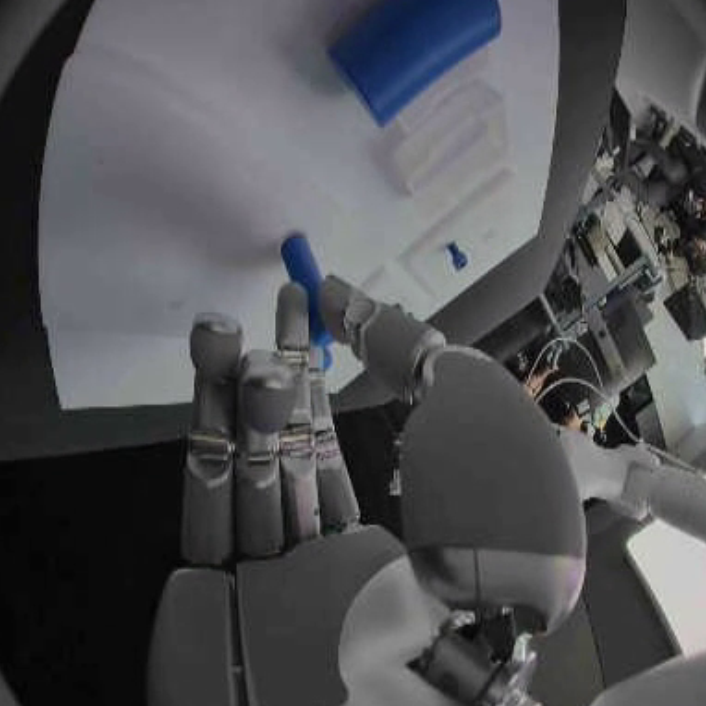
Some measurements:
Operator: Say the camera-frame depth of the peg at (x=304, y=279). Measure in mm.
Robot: 120
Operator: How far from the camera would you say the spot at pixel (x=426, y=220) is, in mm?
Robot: 181
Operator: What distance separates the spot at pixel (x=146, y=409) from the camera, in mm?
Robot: 202
